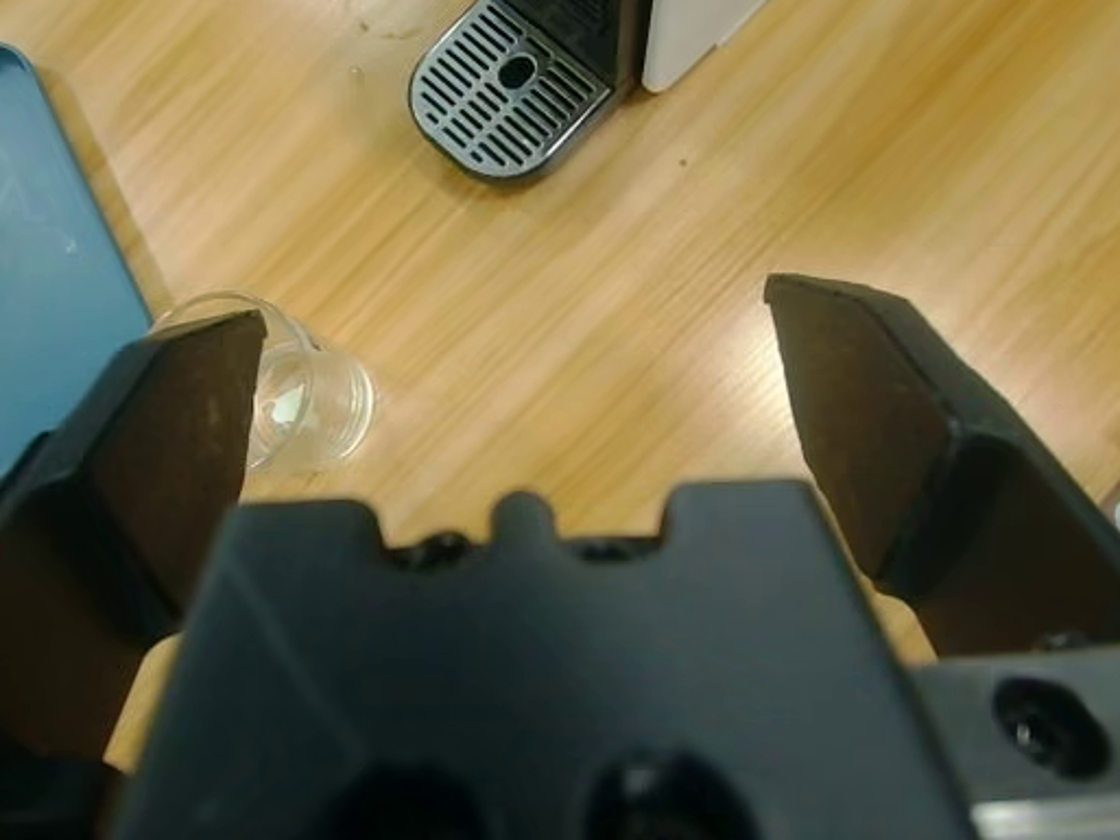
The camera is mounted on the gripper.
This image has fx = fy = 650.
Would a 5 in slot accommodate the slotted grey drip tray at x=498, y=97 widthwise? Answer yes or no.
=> yes
